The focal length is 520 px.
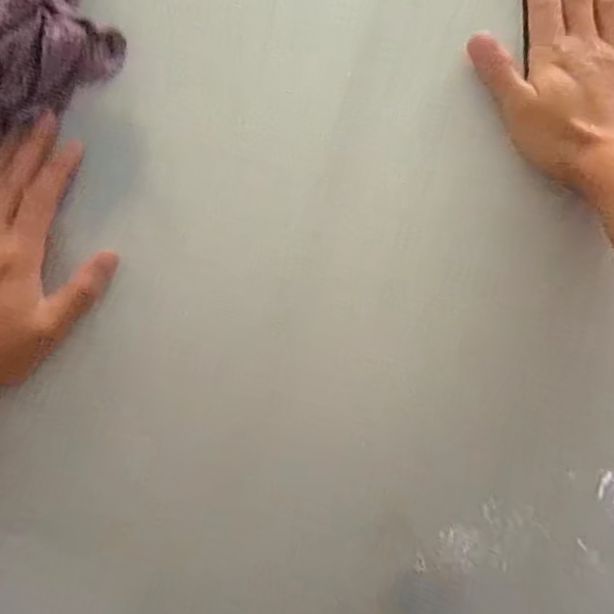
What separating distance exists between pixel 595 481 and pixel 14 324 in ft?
1.372

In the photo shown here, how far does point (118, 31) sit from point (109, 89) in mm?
38

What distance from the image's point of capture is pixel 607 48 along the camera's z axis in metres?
0.335

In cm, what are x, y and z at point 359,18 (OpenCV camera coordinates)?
(3.7, -20.7, 35.2)

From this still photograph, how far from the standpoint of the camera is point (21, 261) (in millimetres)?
313

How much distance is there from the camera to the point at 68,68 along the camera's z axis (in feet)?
1.010

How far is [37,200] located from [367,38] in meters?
0.249

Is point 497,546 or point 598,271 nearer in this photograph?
point 598,271

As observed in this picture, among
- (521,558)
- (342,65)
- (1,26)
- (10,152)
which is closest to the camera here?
(1,26)

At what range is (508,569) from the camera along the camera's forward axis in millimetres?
439

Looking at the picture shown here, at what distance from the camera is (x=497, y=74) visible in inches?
13.09

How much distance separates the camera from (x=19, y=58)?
296 millimetres

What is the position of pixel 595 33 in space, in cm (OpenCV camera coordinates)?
(19.3, -18.5, 33.8)

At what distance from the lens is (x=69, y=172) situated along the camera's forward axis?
0.324 metres

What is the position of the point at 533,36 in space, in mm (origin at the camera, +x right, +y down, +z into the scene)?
(154, -186, 343)

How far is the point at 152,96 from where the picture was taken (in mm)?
332

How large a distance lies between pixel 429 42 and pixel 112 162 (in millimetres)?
236

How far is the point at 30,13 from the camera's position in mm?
294

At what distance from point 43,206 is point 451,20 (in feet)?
1.008

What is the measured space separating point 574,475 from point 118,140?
409mm

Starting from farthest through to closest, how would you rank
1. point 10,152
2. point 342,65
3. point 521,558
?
point 521,558 > point 342,65 > point 10,152

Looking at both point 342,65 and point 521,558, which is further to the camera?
point 521,558

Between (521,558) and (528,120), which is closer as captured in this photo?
(528,120)
